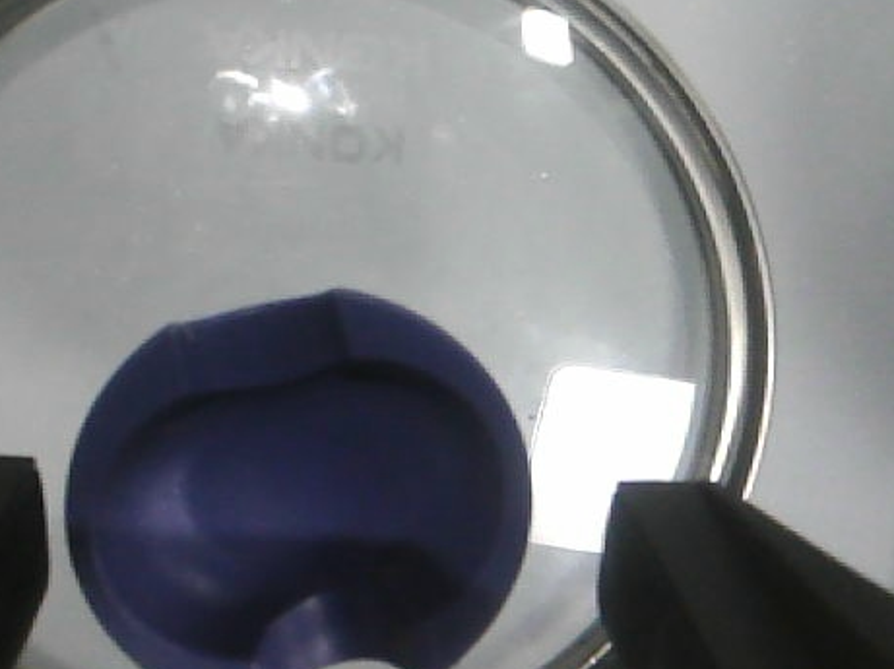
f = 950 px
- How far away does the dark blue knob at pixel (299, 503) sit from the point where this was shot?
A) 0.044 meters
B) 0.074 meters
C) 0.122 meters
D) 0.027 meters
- C) 0.122 meters
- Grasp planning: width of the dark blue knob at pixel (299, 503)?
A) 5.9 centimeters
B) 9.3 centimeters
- A) 5.9 centimeters
